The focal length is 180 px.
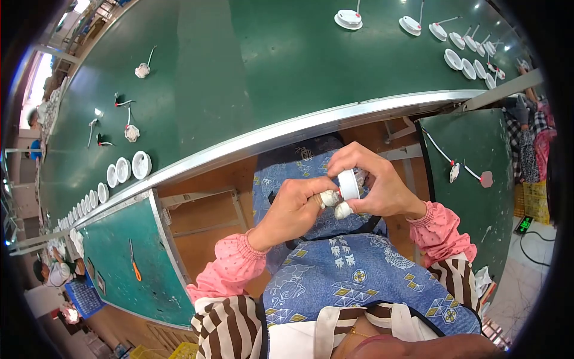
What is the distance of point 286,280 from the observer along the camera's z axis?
0.257 metres

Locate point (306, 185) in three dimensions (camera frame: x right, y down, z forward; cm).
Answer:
(3.1, 0.4, 23.5)

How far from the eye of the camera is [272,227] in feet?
0.776

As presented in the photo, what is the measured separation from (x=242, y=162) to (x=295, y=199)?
94.0 centimetres

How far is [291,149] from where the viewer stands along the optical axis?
0.583 meters

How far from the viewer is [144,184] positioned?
379 millimetres

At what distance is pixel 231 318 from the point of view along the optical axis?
0.209 metres

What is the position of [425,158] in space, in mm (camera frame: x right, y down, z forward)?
(345, -60, 339)

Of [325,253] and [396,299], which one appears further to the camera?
[325,253]

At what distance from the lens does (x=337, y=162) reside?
23.5 cm

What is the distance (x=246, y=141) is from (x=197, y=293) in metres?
0.302

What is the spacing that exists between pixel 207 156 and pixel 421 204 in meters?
0.407

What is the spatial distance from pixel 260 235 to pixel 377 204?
165 millimetres

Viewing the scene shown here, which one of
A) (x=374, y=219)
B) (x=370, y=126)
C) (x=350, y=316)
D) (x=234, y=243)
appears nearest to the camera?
(x=350, y=316)

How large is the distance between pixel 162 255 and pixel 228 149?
0.373 m

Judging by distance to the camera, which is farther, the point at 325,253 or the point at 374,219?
the point at 374,219

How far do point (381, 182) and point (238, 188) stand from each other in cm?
97.3

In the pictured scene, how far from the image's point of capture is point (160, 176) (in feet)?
1.226

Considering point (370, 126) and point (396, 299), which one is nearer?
point (396, 299)

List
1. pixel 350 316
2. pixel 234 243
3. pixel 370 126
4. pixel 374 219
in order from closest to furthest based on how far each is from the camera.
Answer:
pixel 350 316 → pixel 234 243 → pixel 374 219 → pixel 370 126

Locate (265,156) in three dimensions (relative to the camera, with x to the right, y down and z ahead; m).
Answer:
(-0.051, -0.085, 0.580)

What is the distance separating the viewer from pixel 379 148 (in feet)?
3.250

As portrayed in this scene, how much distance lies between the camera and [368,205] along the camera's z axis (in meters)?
0.229
